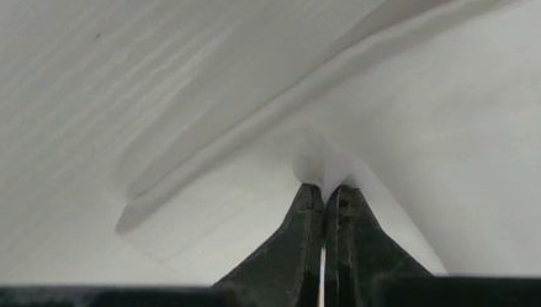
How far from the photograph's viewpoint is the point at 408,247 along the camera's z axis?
228mm

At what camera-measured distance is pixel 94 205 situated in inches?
8.22

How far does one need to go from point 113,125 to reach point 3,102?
0.115 ft

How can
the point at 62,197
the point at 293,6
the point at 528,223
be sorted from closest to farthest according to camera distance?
the point at 293,6, the point at 62,197, the point at 528,223

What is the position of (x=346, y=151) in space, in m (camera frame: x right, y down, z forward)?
(0.030, -0.001, 0.204)

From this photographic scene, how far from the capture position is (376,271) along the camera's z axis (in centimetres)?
8.5

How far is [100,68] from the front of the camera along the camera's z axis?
184 millimetres

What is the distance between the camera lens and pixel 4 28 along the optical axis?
6.97 inches

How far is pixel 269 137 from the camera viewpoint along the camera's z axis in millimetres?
200

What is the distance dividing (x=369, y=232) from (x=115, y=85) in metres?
0.12

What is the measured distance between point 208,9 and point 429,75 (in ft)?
0.27

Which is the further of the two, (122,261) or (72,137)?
(122,261)

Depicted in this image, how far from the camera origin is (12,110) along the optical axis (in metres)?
0.19

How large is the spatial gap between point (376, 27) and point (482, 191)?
3.45 inches

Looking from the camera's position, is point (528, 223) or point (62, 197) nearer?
point (62, 197)

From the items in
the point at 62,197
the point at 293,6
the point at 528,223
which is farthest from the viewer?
the point at 528,223

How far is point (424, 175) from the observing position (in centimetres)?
21.1

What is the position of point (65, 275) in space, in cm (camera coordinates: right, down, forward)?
(-7.9, 4.8, 22.3)

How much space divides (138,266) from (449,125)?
13.6 cm

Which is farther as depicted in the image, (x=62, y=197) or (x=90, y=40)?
(x=62, y=197)

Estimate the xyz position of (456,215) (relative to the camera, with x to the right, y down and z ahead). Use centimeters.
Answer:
(8.0, 2.7, 22.2)

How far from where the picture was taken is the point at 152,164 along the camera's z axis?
20.2 cm

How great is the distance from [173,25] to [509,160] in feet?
0.47
